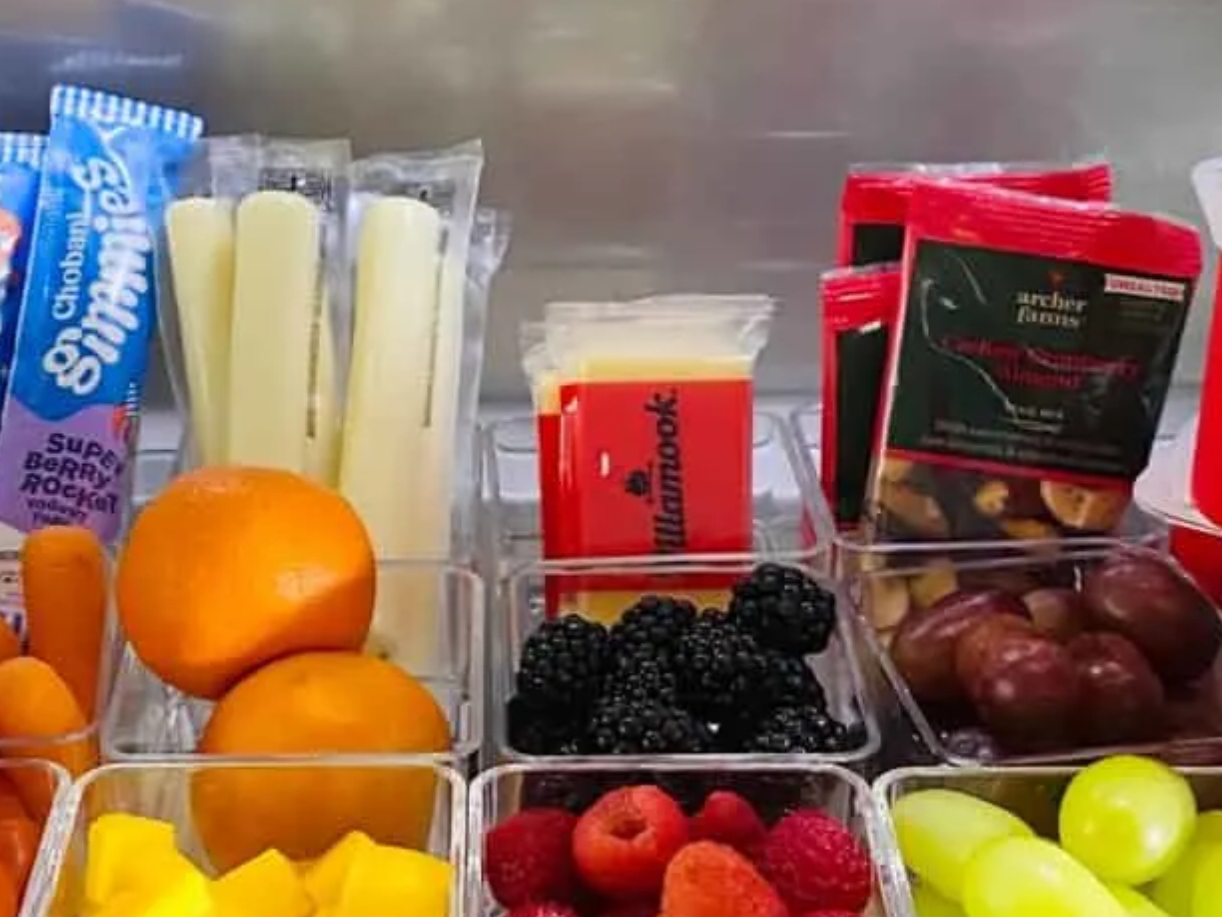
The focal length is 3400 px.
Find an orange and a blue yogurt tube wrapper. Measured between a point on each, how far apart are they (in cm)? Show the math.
Orange: pixel (242, 576), depth ≈ 73.8 cm
Blue yogurt tube wrapper: pixel (78, 330), depth ≈ 82.1 cm
Offset across the image ≈ 8.2 cm
Depth offset = 82.1 − 73.8 = 8.3 cm
Total distance = √(offset across the image² + depth offset²) = √(8.2² + 8.3²) = 11.7 cm
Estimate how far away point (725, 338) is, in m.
0.806
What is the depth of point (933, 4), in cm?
83.2
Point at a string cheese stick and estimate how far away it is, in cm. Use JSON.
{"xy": [272, 330], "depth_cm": 80.8}
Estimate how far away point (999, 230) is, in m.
0.773
